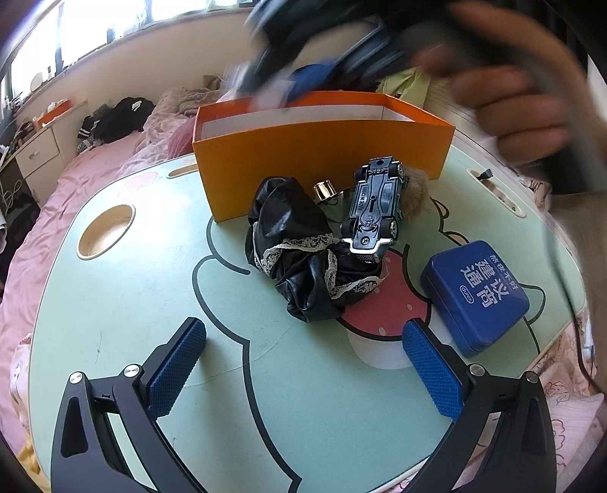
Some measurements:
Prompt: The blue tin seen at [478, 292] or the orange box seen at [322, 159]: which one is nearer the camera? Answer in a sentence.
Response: The blue tin sits closer.

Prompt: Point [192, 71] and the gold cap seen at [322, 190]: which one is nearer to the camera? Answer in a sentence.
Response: That would be the gold cap seen at [322, 190].

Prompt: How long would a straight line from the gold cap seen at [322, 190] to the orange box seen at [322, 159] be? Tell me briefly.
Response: Close to 26 millimeters.

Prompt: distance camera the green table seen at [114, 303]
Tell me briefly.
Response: Approximately 120 millimeters.

